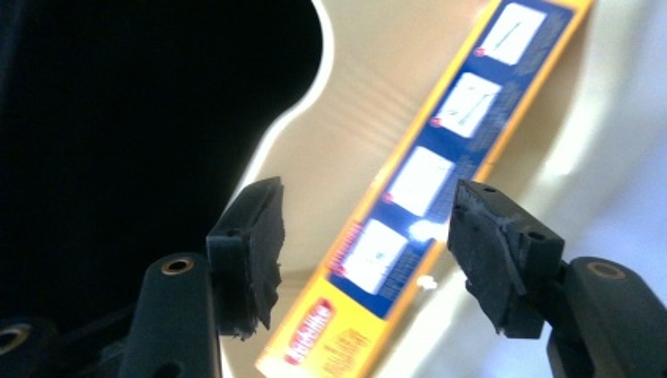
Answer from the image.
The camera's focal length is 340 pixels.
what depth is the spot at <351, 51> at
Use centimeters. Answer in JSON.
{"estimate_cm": 23.8}
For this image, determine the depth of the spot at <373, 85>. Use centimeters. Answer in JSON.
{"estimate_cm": 25.2}
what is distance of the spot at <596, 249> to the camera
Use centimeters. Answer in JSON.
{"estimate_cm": 21.5}
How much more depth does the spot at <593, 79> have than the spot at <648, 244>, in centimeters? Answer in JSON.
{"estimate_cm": 3.3}
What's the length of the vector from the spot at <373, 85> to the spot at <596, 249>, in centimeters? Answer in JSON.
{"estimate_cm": 18.3}
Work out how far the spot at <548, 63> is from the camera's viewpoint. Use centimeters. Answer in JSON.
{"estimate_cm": 19.4}
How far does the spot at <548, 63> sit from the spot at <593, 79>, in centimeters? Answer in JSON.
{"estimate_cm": 6.7}
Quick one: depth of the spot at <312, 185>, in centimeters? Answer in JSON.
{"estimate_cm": 26.0}
